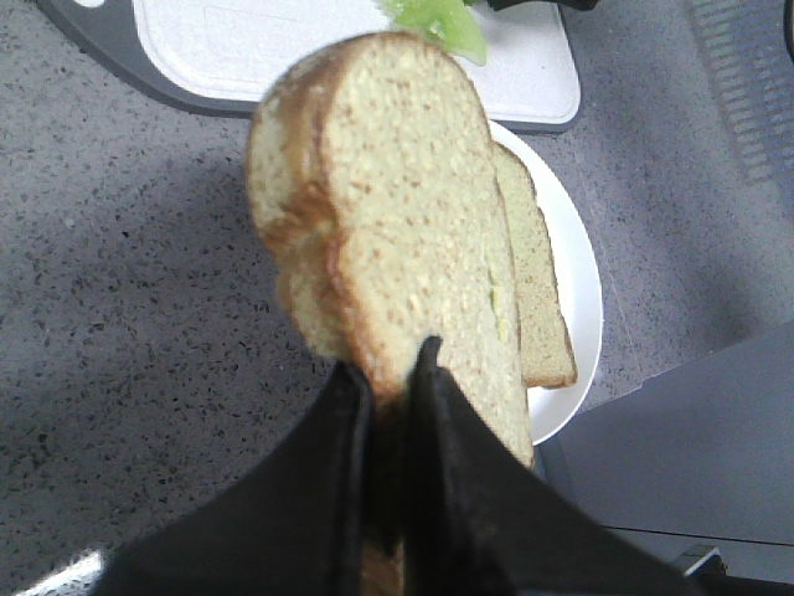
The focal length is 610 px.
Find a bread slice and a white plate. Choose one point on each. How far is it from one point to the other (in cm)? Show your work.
Bread slice: at (547, 353), depth ≈ 32.8 cm
White plate: at (552, 406), depth ≈ 33.3 cm
Difference across the image ≈ 3.0 cm
Depth difference = 33.3 - 32.8 = 0.5 cm
Distance = sqrt(difference across the image^2 + depth difference^2) = sqrt(3.0^2 + 0.5^2) = 3.0 cm
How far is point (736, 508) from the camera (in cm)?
105.3
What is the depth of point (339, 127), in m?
0.111
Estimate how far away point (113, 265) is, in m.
0.235
